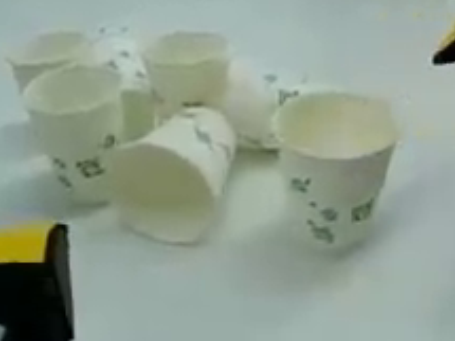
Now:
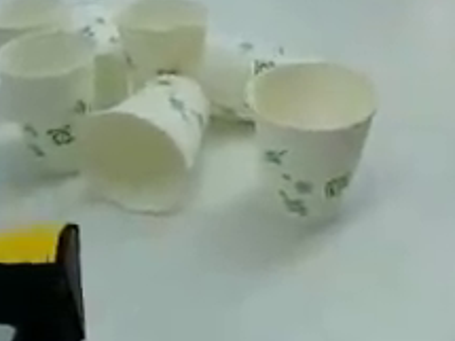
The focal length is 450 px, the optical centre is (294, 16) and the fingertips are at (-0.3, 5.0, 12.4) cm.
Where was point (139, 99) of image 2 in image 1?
[165, 130]
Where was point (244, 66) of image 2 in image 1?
[269, 97]
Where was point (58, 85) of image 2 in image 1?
[86, 120]
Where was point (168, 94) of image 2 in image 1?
[194, 126]
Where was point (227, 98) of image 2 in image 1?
[253, 129]
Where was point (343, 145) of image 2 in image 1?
[367, 172]
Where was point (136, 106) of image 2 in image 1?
[162, 138]
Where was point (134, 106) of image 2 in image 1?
[160, 138]
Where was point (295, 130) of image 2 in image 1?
[319, 158]
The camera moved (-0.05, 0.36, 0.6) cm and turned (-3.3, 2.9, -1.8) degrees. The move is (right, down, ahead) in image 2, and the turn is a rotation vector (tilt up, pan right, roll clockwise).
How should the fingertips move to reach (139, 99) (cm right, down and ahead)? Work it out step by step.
Match in image 1: (165, 130)
Lens distortion: too large to triangulate
Depth by eye ≈ 25.6 cm
Right of the camera ≈ -9.3 cm
Down from the camera ≈ 5.0 cm
Offset = (right, down, depth) - fingertips = (-9.3, 5.0, 25.6) - (-0.3, 5.0, 12.4) = (-9.0, 0.0, 13.2) cm
Between the fingers? no
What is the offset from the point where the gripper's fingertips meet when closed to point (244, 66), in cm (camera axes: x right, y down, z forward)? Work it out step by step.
Match in image 1: (269, 97)
Lens distortion: small
With the camera's turn undone = (269, 97) rotated by (3.3, -2.9, 1.8) degrees = (244, 70)
Disparity in y = 70 - 66 = 4 px, too small to triangulate
Depth by eye ≈ 32.8 cm
Right of the camera = (x - centre x) * depth / focal length = (244 - 294) * 32.8 / 450 = -3.6 cm
Down from the camera = (y - centre y) * depth / focal length = (66 - 16) * 32.8 / 450 = 3.6 cm
Offset = (right, down, depth) - fingertips = (-3.6, 3.6, 32.8) - (-0.3, 5.0, 12.4) = (-3.3, -1.4, 20.4) cm
Between the fingers? no
